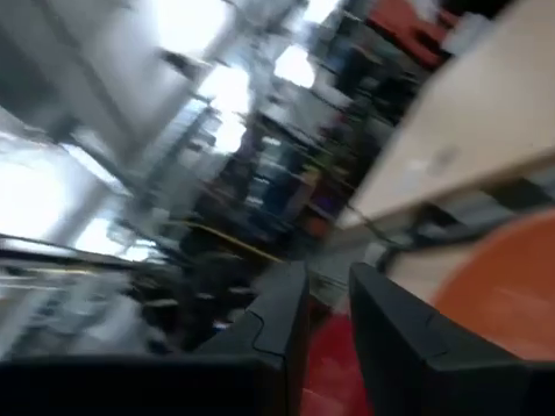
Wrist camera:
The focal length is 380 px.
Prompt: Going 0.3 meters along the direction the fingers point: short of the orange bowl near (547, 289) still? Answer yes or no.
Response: No

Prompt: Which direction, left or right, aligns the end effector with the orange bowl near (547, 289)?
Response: right

